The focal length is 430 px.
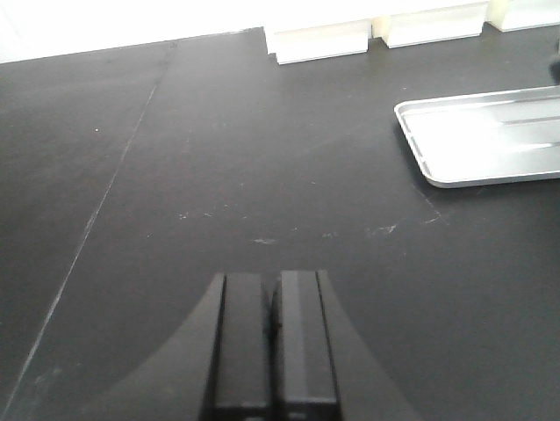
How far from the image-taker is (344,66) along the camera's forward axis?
1.875 ft

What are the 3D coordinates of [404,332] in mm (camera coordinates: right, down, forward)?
(71, 69, 253)

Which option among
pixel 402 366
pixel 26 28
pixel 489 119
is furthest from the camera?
pixel 26 28

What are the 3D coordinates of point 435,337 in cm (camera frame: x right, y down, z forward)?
(8.7, 7.1, 24.9)

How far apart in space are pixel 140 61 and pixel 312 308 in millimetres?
720

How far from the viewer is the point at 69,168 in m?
0.454

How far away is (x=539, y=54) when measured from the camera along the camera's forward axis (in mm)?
512

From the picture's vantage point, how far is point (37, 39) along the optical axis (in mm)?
779

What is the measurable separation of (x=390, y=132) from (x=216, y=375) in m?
0.378

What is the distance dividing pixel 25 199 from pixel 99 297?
181 millimetres

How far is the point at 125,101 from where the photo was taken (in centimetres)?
58.5

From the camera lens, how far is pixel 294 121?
18.45 inches

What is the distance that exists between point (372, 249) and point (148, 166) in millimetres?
246

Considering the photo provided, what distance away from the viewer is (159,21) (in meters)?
0.747

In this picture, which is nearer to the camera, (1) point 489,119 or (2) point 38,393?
(2) point 38,393

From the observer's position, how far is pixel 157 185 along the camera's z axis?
405 millimetres

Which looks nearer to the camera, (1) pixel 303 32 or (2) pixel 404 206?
(2) pixel 404 206

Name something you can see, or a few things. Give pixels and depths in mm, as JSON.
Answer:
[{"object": "tray", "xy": [491, 141], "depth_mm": 383}]
